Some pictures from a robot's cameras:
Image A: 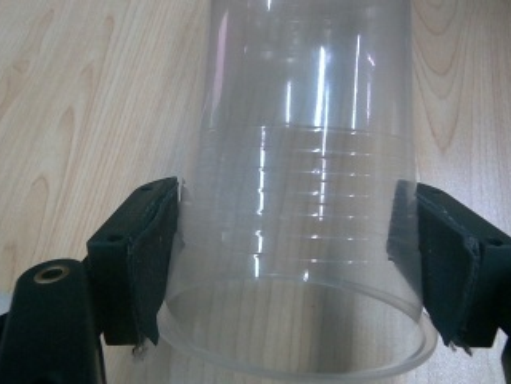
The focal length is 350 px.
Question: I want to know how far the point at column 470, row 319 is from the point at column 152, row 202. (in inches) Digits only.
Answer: 2.9

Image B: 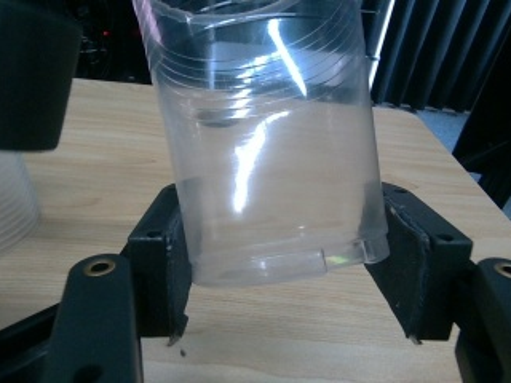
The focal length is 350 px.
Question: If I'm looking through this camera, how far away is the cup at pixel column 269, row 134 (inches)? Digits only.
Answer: 2.9

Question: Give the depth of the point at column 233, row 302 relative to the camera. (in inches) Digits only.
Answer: 7.4

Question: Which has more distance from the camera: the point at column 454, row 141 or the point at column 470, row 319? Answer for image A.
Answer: point at column 454, row 141

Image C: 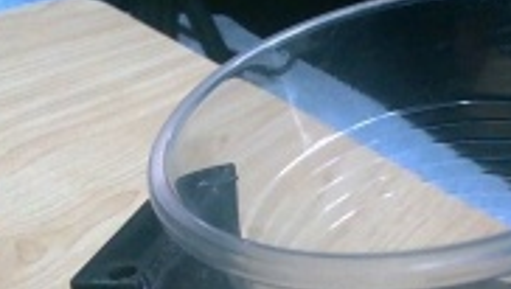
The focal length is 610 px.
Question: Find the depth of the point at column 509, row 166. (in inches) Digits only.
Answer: 4.5

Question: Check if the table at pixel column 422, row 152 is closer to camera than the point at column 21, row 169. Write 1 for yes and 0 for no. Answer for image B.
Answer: 0

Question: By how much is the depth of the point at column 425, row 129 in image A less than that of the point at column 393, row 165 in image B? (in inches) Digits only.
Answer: 6.2

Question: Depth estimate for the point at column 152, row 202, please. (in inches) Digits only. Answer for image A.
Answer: 3.3

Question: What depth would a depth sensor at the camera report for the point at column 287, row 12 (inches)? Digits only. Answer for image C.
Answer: 52.1

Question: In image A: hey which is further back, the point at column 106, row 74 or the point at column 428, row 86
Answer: point at column 106, row 74

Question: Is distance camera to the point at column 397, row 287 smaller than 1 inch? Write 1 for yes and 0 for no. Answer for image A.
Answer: 0

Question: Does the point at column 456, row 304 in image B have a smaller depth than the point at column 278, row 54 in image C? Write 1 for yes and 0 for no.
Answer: 1

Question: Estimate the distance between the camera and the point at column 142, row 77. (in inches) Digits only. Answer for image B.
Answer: 70.9

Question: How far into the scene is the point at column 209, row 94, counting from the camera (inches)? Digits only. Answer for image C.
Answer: 3.8

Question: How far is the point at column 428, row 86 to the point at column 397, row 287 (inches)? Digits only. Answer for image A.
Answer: 5.7

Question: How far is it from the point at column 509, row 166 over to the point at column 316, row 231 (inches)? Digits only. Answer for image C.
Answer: 1.6

